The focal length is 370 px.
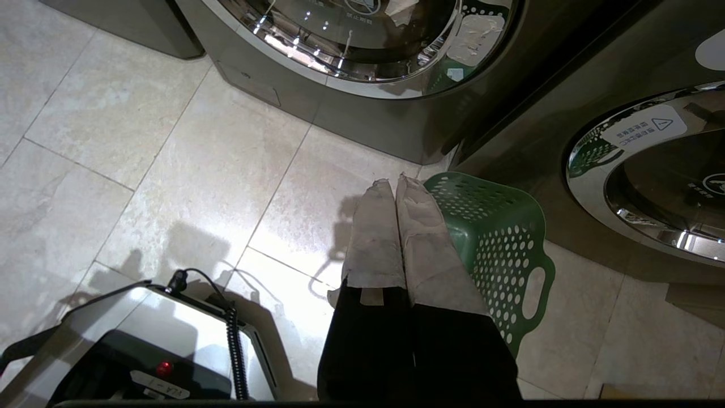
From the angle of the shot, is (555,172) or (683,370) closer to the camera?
(555,172)

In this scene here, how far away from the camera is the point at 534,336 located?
101.7 cm

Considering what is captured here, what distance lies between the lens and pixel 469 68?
561mm

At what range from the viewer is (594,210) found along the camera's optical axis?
2.351 ft

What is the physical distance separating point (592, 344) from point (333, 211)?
82.9 centimetres

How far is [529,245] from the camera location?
2.537 feet

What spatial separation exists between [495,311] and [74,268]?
3.487ft

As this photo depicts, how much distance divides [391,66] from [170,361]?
2.263ft

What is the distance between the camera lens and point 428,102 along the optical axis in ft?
2.35

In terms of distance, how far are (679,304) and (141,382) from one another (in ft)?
4.46

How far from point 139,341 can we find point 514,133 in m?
0.82

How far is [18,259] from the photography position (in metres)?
0.94

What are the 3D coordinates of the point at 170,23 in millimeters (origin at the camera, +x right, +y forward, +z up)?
(-482, 902, 442)

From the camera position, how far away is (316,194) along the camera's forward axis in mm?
1031

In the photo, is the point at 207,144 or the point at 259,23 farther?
the point at 207,144

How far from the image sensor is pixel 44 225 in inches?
37.75

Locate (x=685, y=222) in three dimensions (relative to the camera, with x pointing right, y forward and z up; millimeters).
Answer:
(566, 638, -37)

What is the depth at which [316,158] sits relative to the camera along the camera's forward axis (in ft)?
3.44

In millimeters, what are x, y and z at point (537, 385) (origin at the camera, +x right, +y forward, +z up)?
(478, 996, -507)

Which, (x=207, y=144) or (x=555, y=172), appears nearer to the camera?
(x=555, y=172)

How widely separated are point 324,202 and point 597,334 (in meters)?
0.87
